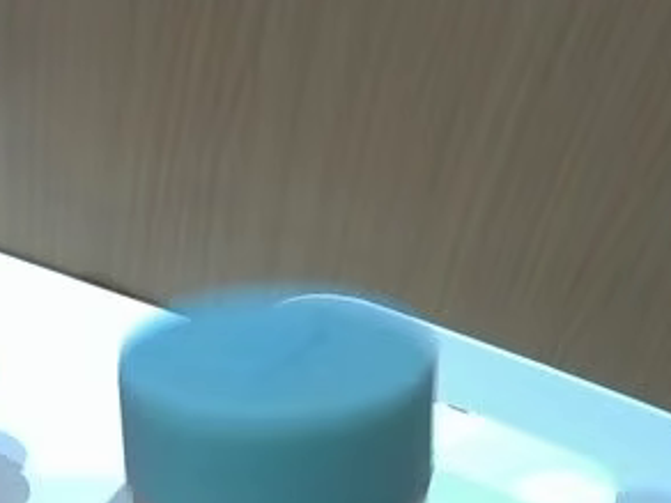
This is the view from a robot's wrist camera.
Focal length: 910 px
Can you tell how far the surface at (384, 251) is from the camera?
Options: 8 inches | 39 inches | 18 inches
18 inches
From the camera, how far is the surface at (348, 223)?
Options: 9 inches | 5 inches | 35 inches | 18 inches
18 inches
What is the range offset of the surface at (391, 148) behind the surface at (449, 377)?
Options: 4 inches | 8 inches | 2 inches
4 inches
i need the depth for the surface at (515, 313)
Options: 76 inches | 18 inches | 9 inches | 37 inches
18 inches
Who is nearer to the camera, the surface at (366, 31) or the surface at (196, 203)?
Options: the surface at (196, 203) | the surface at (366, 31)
the surface at (366, 31)
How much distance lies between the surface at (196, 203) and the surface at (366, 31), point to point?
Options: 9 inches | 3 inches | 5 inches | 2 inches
5 inches
